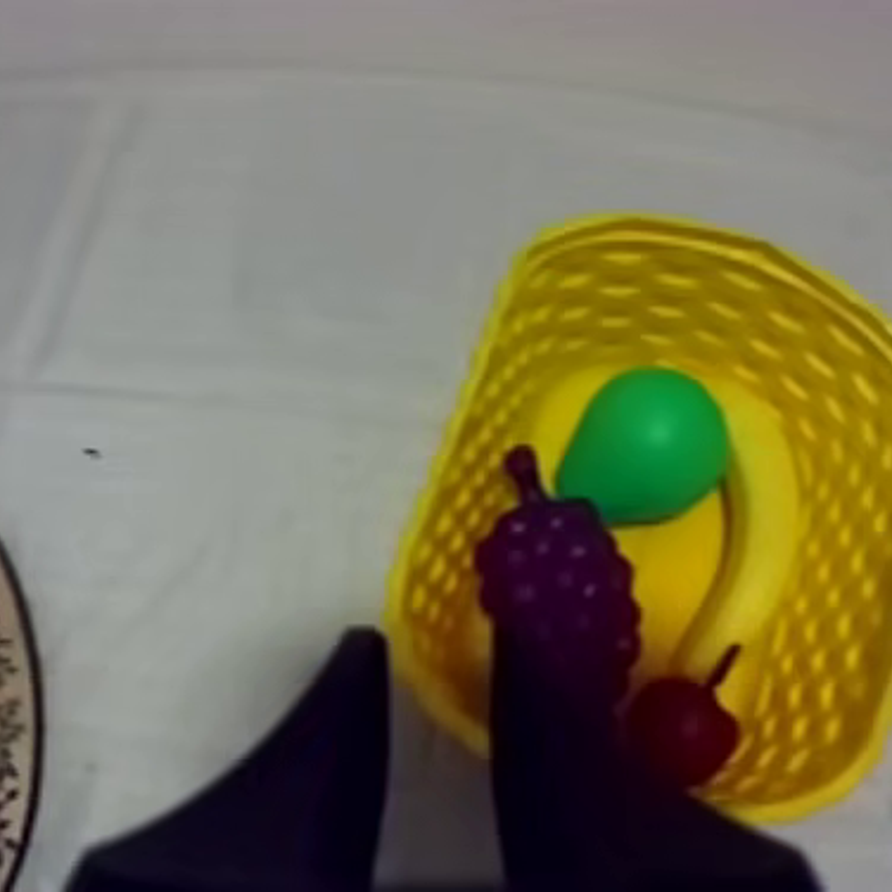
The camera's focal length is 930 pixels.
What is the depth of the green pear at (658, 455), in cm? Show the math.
Real span ~ 6.3 cm
Endpoints: (583, 417), (718, 485)
Span in pixels = sqrt((718 - 583)**2 + (485 - 417)**2) = 151 px
Distance = focal length * real span / span in pixels = 930 * 6.3 / 151 = 38.8 cm
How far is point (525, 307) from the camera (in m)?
0.344
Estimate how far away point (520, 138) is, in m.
0.482
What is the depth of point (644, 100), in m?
0.496
